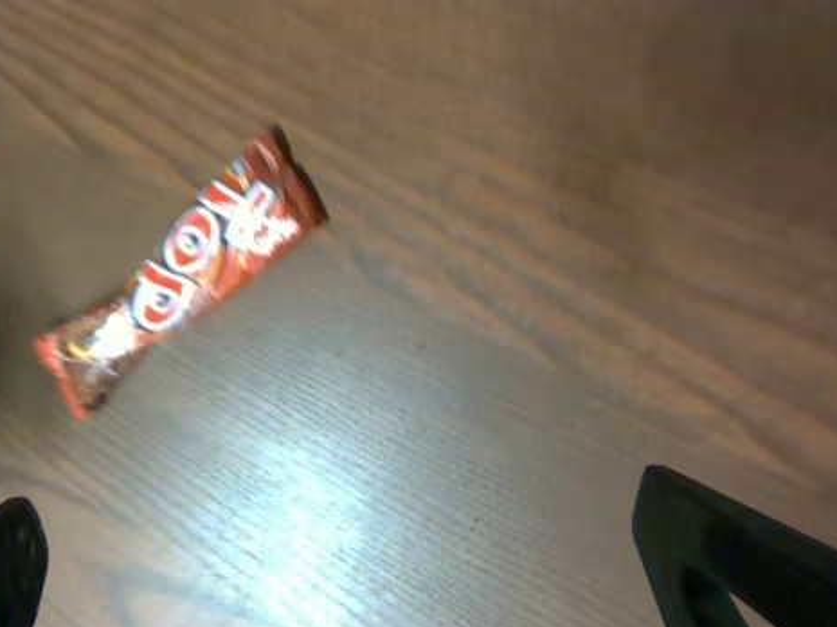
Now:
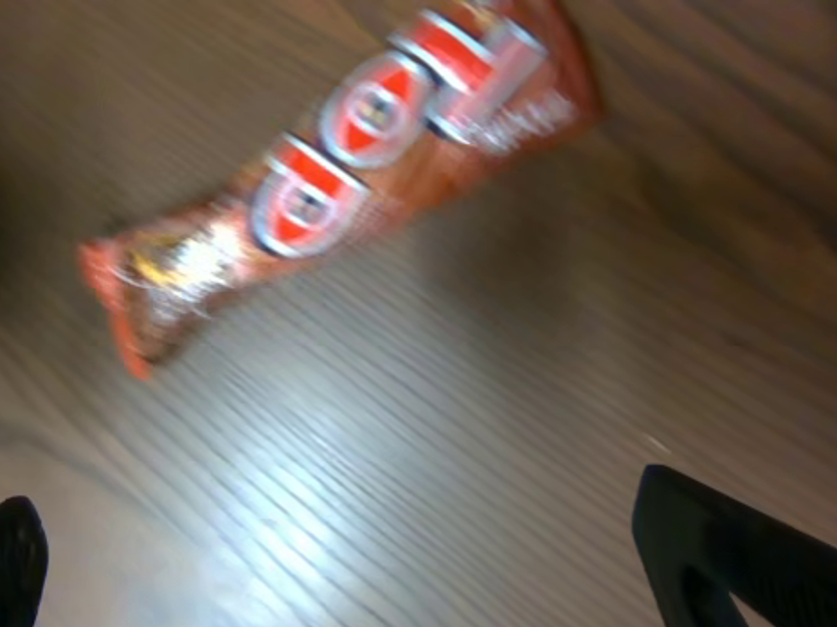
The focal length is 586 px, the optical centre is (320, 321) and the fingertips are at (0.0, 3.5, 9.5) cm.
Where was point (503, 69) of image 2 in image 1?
[255, 209]
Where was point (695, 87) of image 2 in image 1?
[372, 202]
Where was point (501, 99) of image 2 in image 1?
[258, 225]
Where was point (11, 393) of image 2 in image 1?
[0, 445]
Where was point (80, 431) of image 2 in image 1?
[49, 463]
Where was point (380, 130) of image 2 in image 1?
[196, 250]
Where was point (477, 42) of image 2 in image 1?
[240, 195]
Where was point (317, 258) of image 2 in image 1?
[174, 328]
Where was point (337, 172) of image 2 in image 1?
[176, 277]
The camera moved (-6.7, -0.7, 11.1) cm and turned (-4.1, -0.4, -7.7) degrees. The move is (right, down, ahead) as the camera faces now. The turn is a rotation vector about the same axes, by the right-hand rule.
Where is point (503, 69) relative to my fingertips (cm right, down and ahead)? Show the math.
Same point in image 1: (255, 209)
Lens distortion: small
Corrected for the turn = (255, 209) rotated by (4.1, 0.4, 7.7) degrees = (277, 157)
Parallax in x = 277 − 503 = -226 px
Pixels from centre = 277 − 320 = -43 px
Depth = (focal length × move right − pixels from centre × move ahead) ÷ parallax = (586 × (-6.7) − (-43) × 11.1) ÷ (-226) = (-3926.2 − (-477.3)) ÷ (-226) = -3448.9 ÷ (-226) = 15.3 cm
Right of the camera = (x − centre x) × depth ÷ focal length = (503 − 320) × 15.3 ÷ 586 = 4.8 cm
Down from the camera = (y − centre y) × depth ÷ focal length = (69 − 321) × 15.3 ÷ 586 = -6.6 cm
Offset = (right, down, depth) − fingertips = (4.8, -6.6, 15.3) − (0.0, 3.5, 9.5) = (4.8, -10.1, 5.8) cm
Would the fingertips close on that exact spot? no
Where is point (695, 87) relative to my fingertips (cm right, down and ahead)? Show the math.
Same point in image 1: (372, 202)
Lens distortion: small
Corrected for the turn = (372, 202) rotated by (4.1, 0.4, 7.7) degrees = (396, 166)
Parallax in x = 396 − 695 = -299 px
Pixels from centre = 396 − 320 = 76 px
Depth = (focal length × move right − pixels from centre × move ahead) ÷ parallax = (586 × (-6.7) − 76 × 11.1) ÷ (-299) = (-3926.2 − 843.6) ÷ (-299) = -4769.8 ÷ (-299) = 16.0 cm
Right of the camera ≈ 10.4 cm
Down from the camera ≈ -6.5 cm
Offset = (right, down, depth) − fingertips = (10.4, -6.5, 16.0) − (0.0, 3.5, 9.5) = (10.4, -10.0, 6.5) cm
Would the fingertips close on that exact spot? no
